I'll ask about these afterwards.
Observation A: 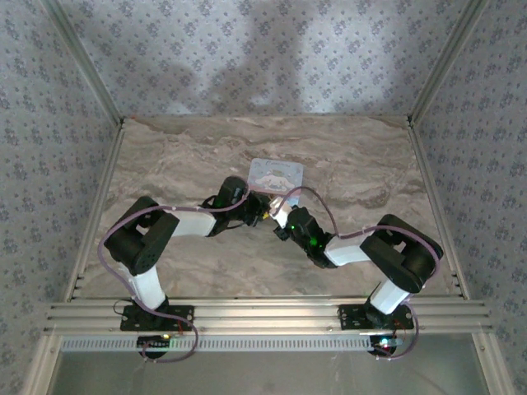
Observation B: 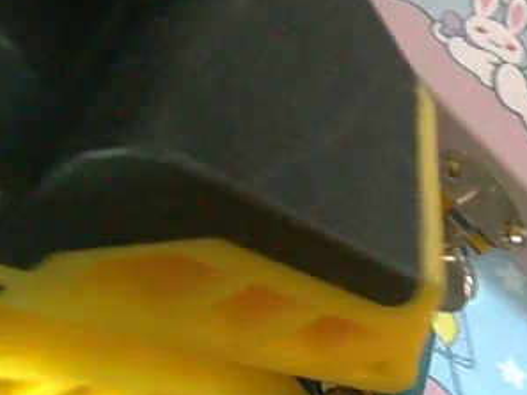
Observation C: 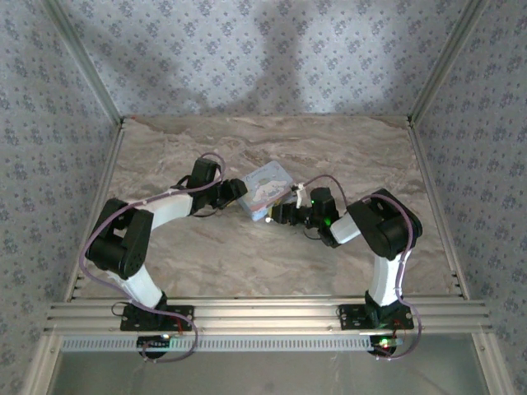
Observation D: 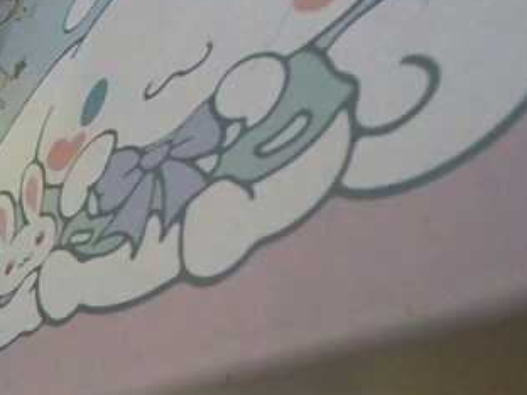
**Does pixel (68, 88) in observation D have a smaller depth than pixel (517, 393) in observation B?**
yes

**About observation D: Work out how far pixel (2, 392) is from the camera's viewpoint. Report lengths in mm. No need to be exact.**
71

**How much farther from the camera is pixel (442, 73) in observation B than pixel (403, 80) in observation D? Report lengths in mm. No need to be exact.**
71

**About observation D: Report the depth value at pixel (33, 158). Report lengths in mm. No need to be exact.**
96

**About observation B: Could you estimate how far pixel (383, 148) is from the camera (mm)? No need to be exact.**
67

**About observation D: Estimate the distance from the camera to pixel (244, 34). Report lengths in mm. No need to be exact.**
72

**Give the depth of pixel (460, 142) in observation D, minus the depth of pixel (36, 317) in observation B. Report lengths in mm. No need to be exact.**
-23

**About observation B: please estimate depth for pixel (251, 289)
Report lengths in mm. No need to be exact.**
64

